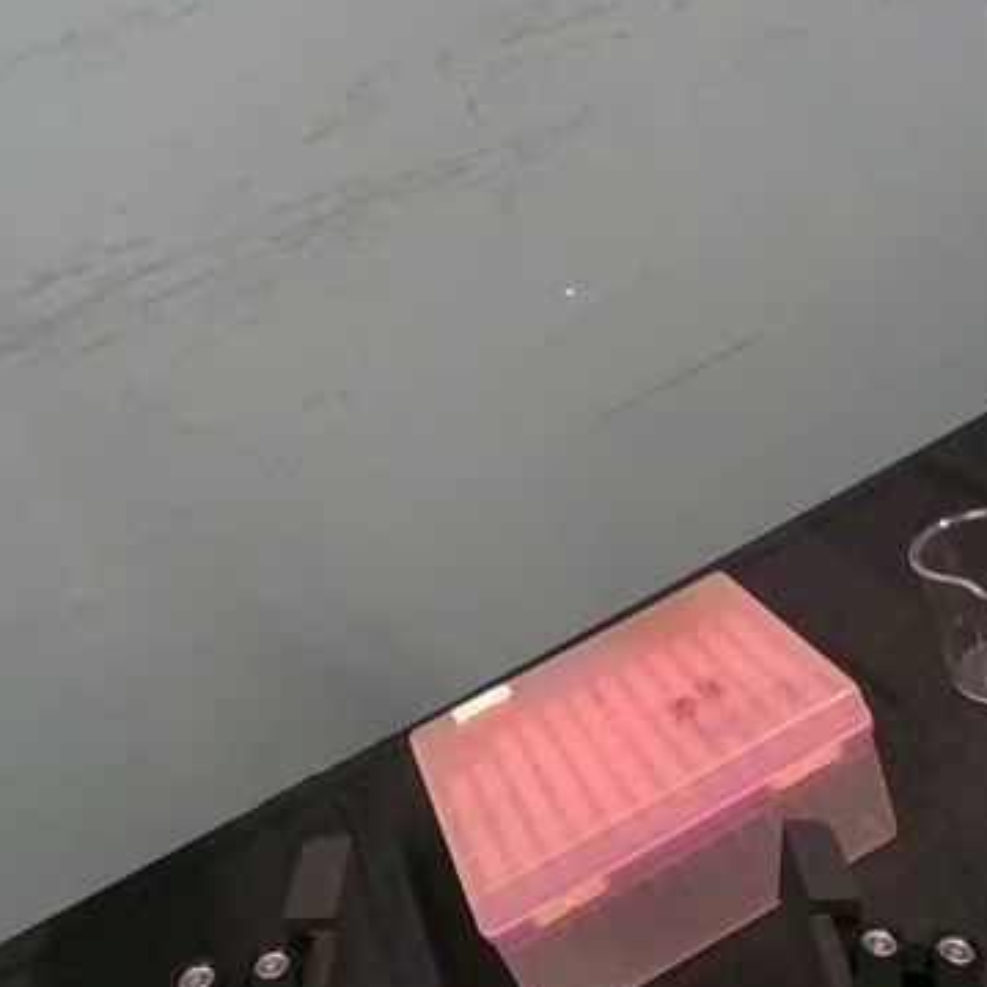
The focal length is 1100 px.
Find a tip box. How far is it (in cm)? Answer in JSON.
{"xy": [647, 790], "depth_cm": 29.6}
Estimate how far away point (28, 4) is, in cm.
54.7
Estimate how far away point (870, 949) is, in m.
0.146
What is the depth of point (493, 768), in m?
0.336
